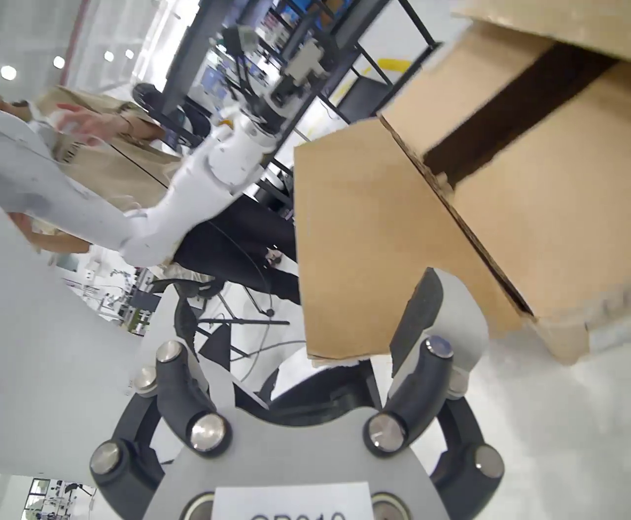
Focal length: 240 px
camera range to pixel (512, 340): 23.9 centimeters
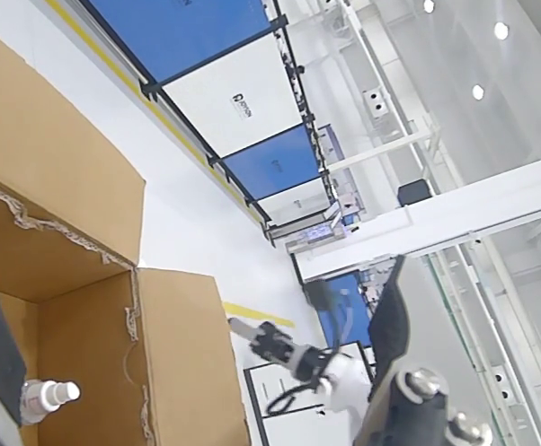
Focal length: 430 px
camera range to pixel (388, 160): 625.8 centimeters
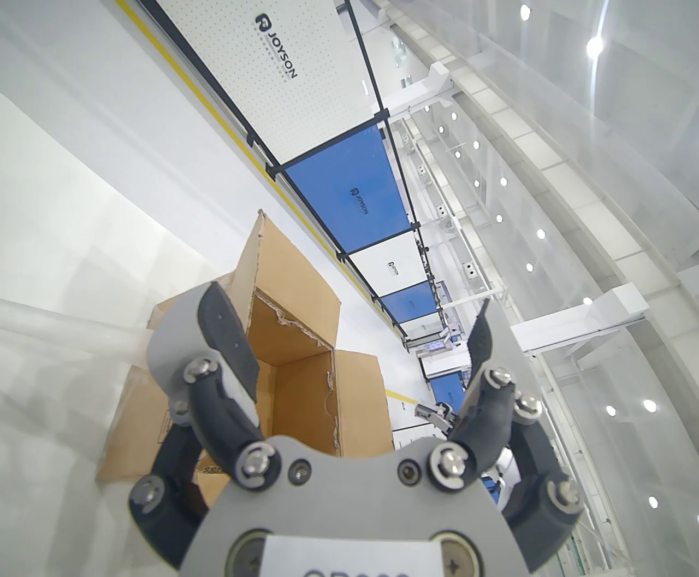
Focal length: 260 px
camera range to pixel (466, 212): 657.6 centimeters
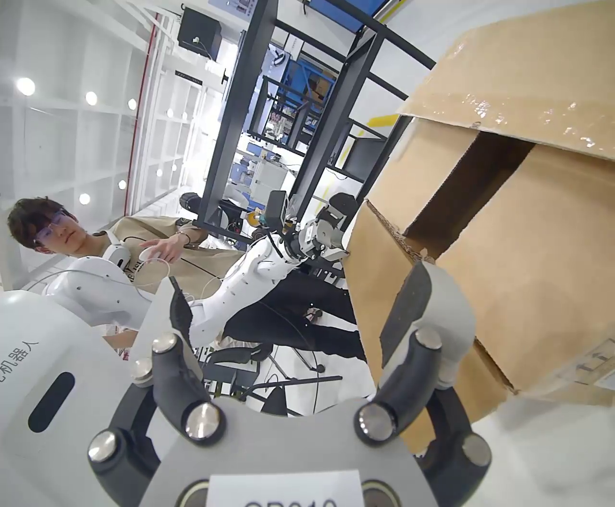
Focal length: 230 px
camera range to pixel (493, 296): 15.7 centimeters
